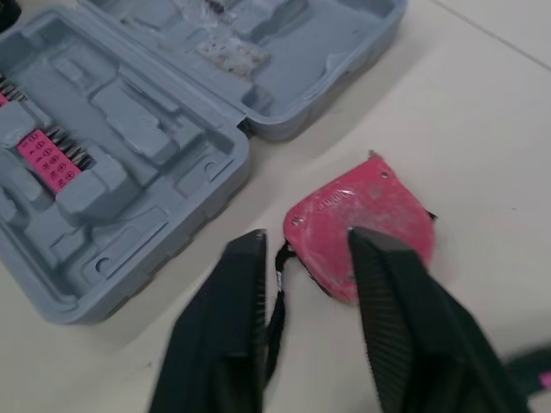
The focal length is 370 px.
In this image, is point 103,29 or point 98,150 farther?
point 103,29

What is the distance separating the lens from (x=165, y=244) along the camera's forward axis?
0.559 ft

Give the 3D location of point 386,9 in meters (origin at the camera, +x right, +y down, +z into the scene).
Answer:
(0.067, -0.120, 0.224)

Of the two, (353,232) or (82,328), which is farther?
(82,328)

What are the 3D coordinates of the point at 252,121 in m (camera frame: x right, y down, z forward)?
(-0.012, -0.044, 0.192)

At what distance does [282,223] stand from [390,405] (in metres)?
0.119

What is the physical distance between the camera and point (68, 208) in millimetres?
182

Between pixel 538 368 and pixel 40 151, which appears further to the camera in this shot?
pixel 40 151

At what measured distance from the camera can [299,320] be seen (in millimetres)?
163

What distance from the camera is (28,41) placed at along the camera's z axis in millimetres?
248

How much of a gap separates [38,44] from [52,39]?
0.010m

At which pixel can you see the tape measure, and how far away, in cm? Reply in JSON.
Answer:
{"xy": [360, 209], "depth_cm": 17.0}

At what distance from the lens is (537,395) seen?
13.7 cm

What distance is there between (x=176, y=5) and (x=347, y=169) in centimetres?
18.2

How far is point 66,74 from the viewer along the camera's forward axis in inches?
9.27

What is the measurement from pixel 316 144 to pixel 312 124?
1.4cm

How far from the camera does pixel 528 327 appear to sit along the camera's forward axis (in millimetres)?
151

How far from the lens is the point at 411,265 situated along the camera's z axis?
2.90 inches
